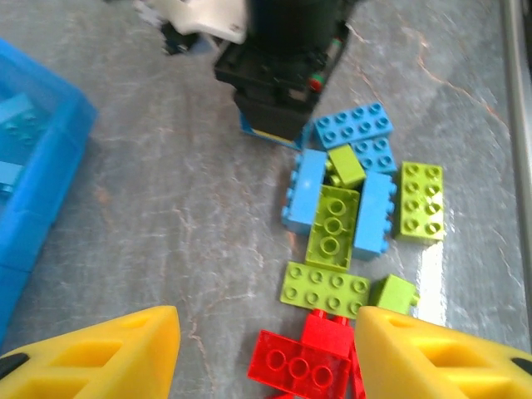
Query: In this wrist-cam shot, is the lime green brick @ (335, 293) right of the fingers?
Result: yes
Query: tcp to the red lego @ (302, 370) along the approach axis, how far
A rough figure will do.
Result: about 0.08 m
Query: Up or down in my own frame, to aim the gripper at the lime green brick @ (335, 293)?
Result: down
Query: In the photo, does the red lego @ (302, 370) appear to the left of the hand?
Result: no
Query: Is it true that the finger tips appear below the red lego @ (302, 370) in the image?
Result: no
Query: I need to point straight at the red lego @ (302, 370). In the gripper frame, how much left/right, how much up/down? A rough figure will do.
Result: 0.02 m to the right, then 0.13 m down
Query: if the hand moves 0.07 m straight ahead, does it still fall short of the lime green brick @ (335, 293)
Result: yes
